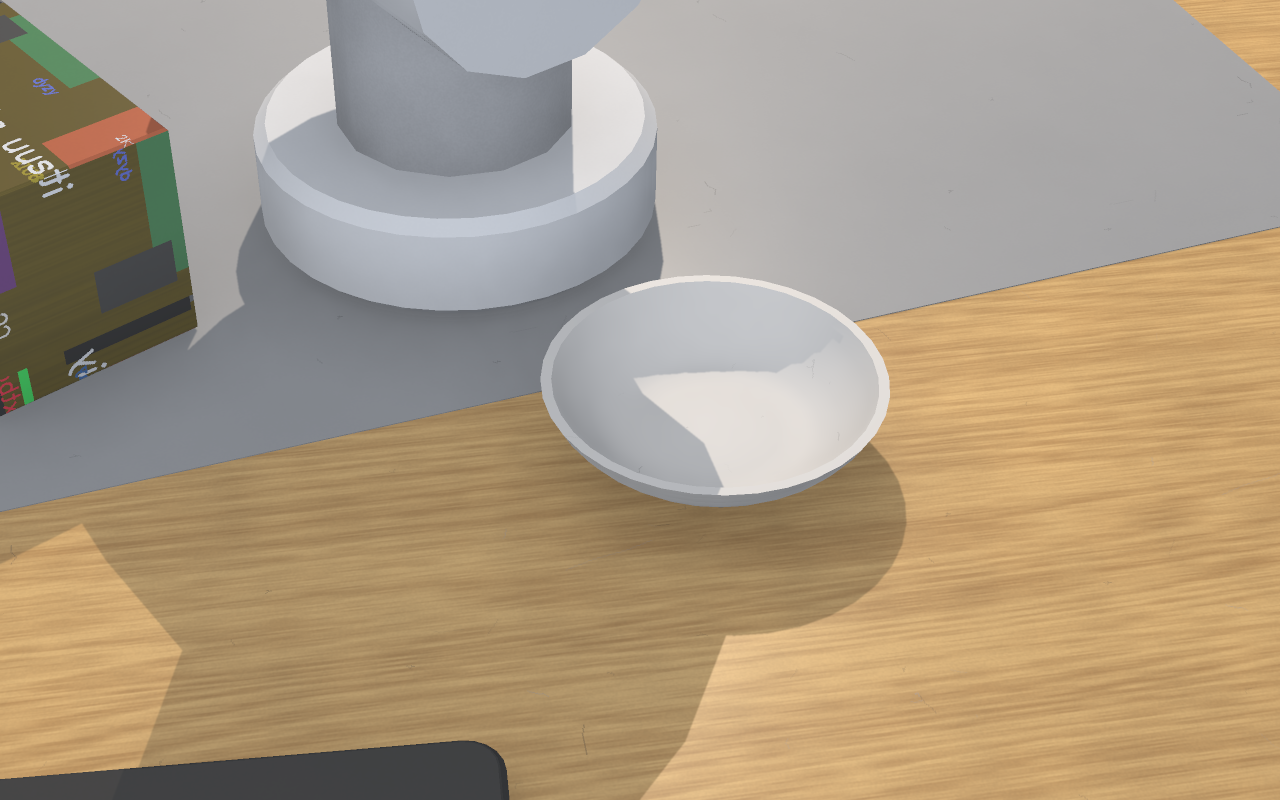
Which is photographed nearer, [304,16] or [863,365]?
[863,365]

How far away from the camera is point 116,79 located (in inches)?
29.07

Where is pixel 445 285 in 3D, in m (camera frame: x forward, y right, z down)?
(0.624, -0.059, -0.034)

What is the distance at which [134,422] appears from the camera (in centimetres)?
59.3

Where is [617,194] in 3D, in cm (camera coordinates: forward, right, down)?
(63.5, -0.7, -6.3)

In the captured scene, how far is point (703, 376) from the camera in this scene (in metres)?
0.607

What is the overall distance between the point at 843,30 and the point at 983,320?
0.180 metres

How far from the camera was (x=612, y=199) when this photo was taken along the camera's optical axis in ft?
2.079

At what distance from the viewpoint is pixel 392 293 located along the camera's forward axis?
628 millimetres

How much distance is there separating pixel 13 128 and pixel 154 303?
0.065 meters

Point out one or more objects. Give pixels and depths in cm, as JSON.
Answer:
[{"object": "bowl", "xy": [715, 389], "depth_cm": 60.3}]

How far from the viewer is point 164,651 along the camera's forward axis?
0.525 metres

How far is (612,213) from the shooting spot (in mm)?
637

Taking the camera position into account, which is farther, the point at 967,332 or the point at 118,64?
the point at 118,64

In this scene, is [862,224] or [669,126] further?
[669,126]

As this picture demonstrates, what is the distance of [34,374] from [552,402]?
0.152 metres

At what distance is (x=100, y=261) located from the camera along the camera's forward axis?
590 mm

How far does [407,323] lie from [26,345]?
0.368 feet
